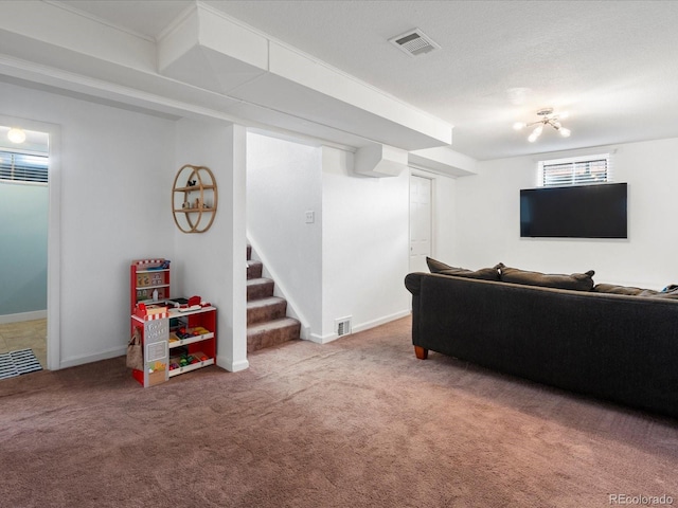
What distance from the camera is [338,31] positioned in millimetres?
2178

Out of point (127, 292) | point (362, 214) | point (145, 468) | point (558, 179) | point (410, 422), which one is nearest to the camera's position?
point (145, 468)

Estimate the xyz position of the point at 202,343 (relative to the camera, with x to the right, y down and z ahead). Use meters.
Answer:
(-1.22, 0.80, 3.39)

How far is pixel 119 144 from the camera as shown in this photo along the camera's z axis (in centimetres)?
348

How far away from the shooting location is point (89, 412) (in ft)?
7.99

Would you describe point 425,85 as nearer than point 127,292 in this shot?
Yes

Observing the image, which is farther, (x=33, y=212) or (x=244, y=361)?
(x=33, y=212)

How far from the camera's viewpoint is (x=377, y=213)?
466 cm

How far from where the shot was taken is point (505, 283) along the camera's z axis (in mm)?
2982

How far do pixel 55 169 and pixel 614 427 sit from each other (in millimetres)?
4411

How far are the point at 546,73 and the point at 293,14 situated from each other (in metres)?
1.90

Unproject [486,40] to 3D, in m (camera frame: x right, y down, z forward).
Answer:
(0.89, -1.29, 2.29)

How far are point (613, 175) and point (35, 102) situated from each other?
6.39m

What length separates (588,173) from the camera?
527cm

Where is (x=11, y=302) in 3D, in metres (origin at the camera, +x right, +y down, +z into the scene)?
(-3.97, 0.58, 4.59)

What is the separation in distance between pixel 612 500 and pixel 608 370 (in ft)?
3.19

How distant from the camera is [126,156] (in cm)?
353

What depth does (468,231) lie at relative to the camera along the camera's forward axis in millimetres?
6406

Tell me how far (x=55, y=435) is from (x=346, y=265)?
2839 millimetres

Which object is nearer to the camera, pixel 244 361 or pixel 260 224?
pixel 244 361

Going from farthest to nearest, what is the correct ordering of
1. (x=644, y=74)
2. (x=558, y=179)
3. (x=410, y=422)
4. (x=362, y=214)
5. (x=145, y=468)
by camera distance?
1. (x=558, y=179)
2. (x=362, y=214)
3. (x=644, y=74)
4. (x=410, y=422)
5. (x=145, y=468)

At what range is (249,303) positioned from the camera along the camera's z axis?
416 cm

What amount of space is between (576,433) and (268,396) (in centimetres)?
195
